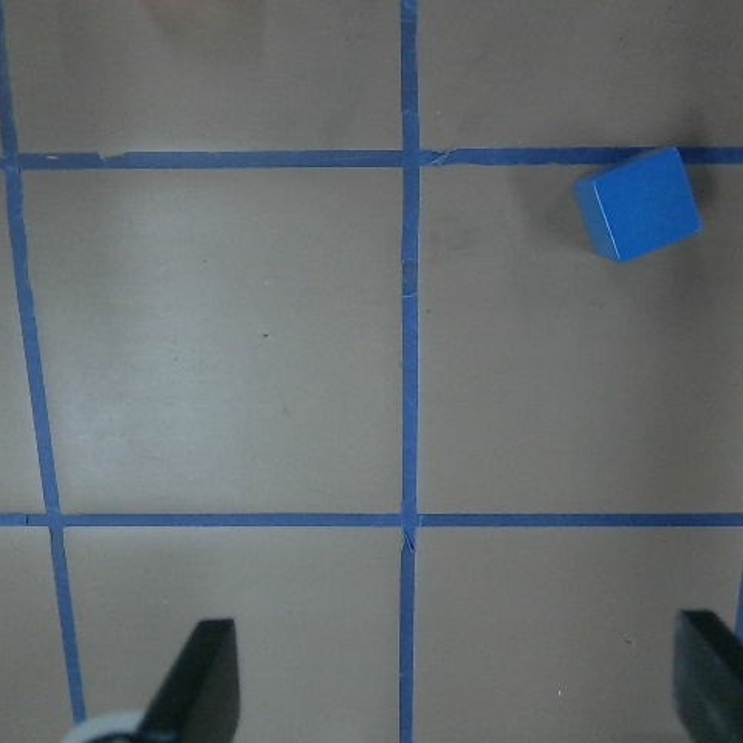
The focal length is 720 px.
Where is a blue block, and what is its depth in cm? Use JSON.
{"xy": [636, 205], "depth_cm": 39.3}
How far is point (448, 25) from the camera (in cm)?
42.1
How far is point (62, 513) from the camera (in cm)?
50.0
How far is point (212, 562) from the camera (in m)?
0.508
